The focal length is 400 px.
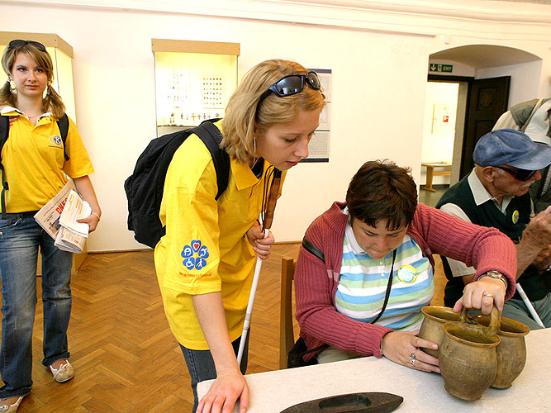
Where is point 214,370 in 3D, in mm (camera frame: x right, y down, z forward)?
(-185, 496, 1221)

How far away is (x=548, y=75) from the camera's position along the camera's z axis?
6.36 metres

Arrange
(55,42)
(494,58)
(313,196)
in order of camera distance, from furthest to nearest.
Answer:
(494,58), (313,196), (55,42)

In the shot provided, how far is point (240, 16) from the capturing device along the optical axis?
15.5ft

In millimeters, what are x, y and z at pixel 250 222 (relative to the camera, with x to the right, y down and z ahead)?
(-78, 50, 1260)

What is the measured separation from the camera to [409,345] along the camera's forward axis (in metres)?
1.09

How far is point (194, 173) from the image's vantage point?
986mm

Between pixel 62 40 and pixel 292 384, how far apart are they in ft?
13.6

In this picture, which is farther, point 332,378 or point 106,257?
point 106,257

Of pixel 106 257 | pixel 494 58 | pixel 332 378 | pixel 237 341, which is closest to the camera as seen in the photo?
pixel 332 378

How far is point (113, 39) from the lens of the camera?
14.4ft

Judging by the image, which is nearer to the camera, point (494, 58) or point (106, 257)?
point (106, 257)

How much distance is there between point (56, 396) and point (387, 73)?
5120 millimetres

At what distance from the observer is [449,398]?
3.18ft

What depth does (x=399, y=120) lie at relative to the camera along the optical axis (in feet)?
18.6

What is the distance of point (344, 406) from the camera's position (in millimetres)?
896

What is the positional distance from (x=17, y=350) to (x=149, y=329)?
1.01 m

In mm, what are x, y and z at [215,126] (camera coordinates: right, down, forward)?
(-165, -218, 1104)

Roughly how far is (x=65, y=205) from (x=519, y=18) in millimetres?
6626

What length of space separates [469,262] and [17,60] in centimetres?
216

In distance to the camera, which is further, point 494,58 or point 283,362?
point 494,58

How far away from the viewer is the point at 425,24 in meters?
5.52

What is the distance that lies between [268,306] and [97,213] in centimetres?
166
